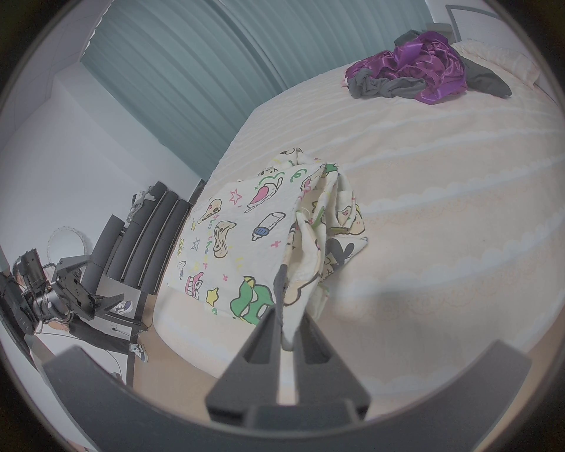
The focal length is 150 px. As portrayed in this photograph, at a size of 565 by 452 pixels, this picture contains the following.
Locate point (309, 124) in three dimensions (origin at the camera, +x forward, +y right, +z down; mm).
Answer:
(320, 66, -242)

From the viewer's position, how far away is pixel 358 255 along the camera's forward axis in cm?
12.3

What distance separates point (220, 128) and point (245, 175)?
64.49 inches

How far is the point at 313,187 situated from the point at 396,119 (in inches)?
8.59

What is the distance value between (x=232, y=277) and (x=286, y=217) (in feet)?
0.243

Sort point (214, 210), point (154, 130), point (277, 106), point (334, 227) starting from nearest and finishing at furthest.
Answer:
point (334, 227)
point (214, 210)
point (277, 106)
point (154, 130)

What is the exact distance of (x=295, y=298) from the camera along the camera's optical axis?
7.3 cm

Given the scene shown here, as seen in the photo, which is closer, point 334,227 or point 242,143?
point 334,227

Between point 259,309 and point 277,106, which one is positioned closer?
point 259,309

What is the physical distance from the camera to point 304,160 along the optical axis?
7.43 inches

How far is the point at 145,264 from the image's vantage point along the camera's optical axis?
1175 millimetres

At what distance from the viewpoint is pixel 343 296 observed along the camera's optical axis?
0.110m

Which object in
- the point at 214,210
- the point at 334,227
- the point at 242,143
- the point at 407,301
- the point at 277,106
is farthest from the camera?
the point at 277,106

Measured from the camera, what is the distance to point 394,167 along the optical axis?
14.7 centimetres

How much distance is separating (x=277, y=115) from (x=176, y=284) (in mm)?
640

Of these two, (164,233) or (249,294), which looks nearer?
(249,294)

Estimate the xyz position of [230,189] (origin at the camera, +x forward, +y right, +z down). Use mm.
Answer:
(212, -74, -53)

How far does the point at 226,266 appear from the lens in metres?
0.144

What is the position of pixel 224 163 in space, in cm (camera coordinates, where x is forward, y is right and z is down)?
(51.6, -21.0, -23.3)

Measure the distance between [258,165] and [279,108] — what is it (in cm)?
50.2

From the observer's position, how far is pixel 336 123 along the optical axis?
26.6 centimetres

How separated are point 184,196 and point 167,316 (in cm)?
199.3

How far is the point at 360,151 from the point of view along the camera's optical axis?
0.617 feet
